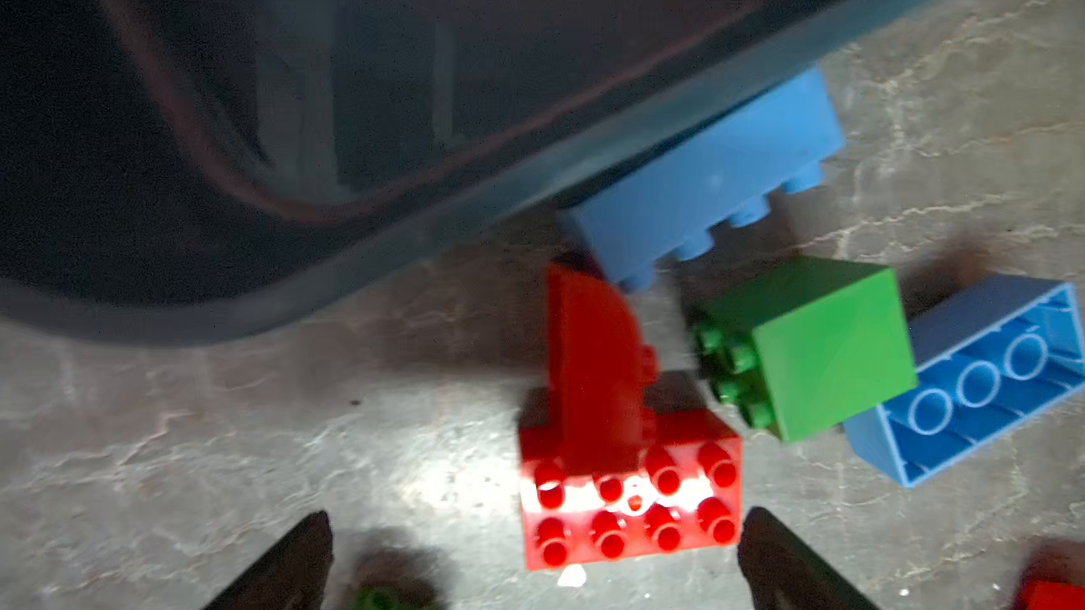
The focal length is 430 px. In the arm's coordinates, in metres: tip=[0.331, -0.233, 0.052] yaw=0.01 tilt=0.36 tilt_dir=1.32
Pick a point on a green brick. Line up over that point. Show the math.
Green brick: at (816, 347)
Where the gripper would land: (523, 476)
Error right in the picture: about 0.072 m
Error up in the picture: about 0.034 m
Picture right, in the arm's axes = (cos(yaw), sin(yaw)) = (cos(0.01), sin(0.01)) = (1.000, 0.010)
Picture up, in the arm's axes = (-sin(yaw), cos(yaw)) = (-0.010, 1.000)
Move = error right * picture right + error up * picture up = 0.072 * (1.000, 0.010) + 0.034 * (-0.010, 1.000) = (0.072, 0.035) m
Goal = tip + move = (0.331, -0.233) + (0.072, 0.035) = (0.403, -0.198) m
Length of the move = sqrt(0.072^2 + 0.035^2) = 0.080 m
Lined up to begin with (within 0.02 m)? 0.080 >= 0.02, so no
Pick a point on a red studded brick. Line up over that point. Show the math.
Red studded brick: at (630, 492)
Where the gripper would land: (523, 476)
Error right in the picture: about 0.030 m
Error up in the picture: about -0.007 m
Picture right, in the arm's axes = (cos(yaw), sin(yaw)) = (cos(0.01), sin(0.01)) = (1.000, 0.010)
Picture up, in the arm's axes = (-sin(yaw), cos(yaw)) = (-0.010, 1.000)
Move = error right * picture right + error up * picture up = 0.030 * (1.000, 0.010) + (-0.007) * (-0.010, 1.000) = (0.030, -0.007) m
Goal = tip + move = (0.331, -0.233) + (0.030, -0.007) = (0.361, -0.240) m
Length of the move = sqrt(0.030^2 + (-0.007)^2) = 0.031 m
Lined up to begin with (within 0.02 m)? 0.031 >= 0.02, so no
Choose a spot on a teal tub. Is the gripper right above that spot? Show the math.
Teal tub: at (393, 227)
Where the gripper would land: (523, 476)
Error right in the picture: about -0.021 m
Error up in the picture: about 0.062 m
Picture right, in the arm's axes = (cos(yaw), sin(yaw)) = (cos(0.01), sin(0.01)) = (1.000, 0.010)
Picture up, in the arm's axes = (-sin(yaw), cos(yaw)) = (-0.010, 1.000)
Move = error right * picture right + error up * picture up = -0.021 * (1.000, 0.010) + 0.062 * (-0.010, 1.000) = (-0.022, 0.062) m
Goal = tip + move = (0.331, -0.233) + (-0.022, 0.062) = (0.309, -0.171) m
Length of the move = sqrt((-0.022)^2 + 0.062^2) = 0.066 m
Lined up (within 0.02 m)? 0.066 >= 0.02, so no
